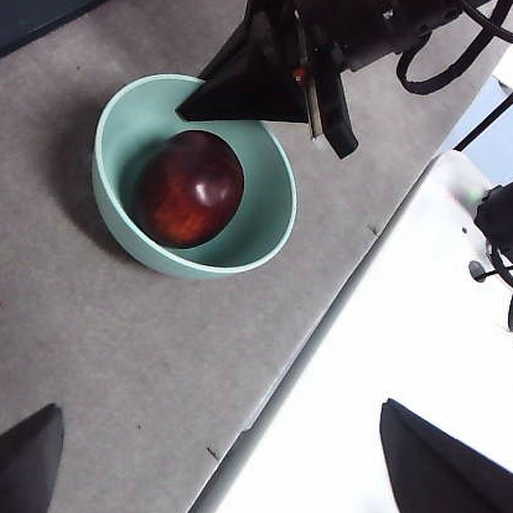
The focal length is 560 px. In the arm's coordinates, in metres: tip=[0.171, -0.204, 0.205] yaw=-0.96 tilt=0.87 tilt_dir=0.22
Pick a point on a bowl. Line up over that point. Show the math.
Bowl: pixel (138, 119)
Spot straight below the gripper: (70, 487)
Offset right in the picture ≈ 0.008 m
Offset up in the picture ≈ 0.197 m
Picture right, in the arm's axes = (cos(yaw), sin(yaw)) = (cos(-0.96), sin(-0.96)) = (0.574, -0.819)
Picture up, in the arm's axes = (-sin(yaw), cos(yaw)) = (0.819, 0.574)
Move = offset right × picture right + offset up × picture up = 0.008 × (0.574, -0.819) + 0.197 × (0.819, 0.574) = (0.166, 0.107) m
Target = tip + move = (0.171, -0.204) + (0.166, 0.107) = (0.337, -0.097) m
Length of the move = √(0.166² + 0.107²) = 0.197 m
Lined up already (within 0.02 m)? 0.197 ≥ 0.02, so no
